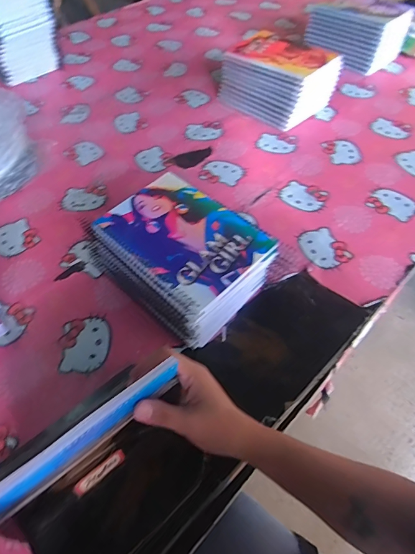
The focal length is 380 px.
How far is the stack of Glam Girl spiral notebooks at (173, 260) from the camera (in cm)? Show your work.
Edges: (123, 200), (244, 305)
True span ~ 22.3 cm
Span in pixels = sqrt((244 - 123)**2 + (305 - 200)**2) = 160 px
Depth = focal length * true span / span in pixels = 380 * 22.3 / 160 = 53.0 cm
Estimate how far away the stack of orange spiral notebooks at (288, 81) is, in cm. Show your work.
Edges: (222, 61), (331, 97)
True span ~ 25.9 cm
Span in pixels = sqrt((331 - 222)**2 + (97 - 61)**2) = 115 px
Depth = focal length * true span / span in pixels = 380 * 25.9 / 115 = 85.6 cm
